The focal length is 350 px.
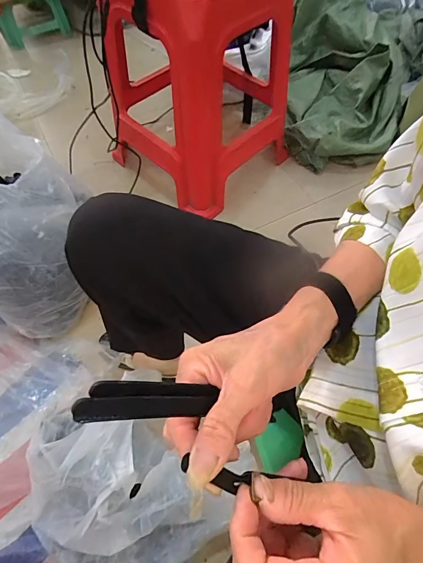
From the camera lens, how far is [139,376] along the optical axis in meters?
0.60

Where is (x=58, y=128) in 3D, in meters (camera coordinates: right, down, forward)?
(-0.523, -0.524, 1.193)

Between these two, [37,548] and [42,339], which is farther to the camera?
[42,339]

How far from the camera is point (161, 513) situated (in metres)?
0.51

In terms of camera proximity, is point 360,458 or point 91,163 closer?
point 360,458

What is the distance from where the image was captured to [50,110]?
114.5 cm

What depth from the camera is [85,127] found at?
2.956ft

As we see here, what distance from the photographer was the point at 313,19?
3.725 ft

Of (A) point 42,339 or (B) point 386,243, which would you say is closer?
(B) point 386,243

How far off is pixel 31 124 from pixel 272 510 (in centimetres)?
132.0

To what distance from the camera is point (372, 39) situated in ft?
3.59

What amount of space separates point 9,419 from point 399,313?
2.381 feet

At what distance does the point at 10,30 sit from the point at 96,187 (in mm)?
1030

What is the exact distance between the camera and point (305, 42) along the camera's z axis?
1.17m

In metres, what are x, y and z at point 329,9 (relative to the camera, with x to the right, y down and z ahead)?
(0.395, -0.912, 1.131)

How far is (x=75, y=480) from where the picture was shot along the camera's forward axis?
53.1 cm

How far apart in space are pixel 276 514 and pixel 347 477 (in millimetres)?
115

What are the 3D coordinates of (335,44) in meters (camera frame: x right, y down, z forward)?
(0.400, -0.765, 1.090)

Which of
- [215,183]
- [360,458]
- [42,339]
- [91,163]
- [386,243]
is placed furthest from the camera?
[91,163]

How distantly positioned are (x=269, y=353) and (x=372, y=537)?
0.11 m

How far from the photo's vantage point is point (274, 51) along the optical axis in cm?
83.6

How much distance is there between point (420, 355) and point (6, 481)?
72.2 centimetres

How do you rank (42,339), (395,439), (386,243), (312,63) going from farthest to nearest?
(312,63) → (42,339) → (386,243) → (395,439)
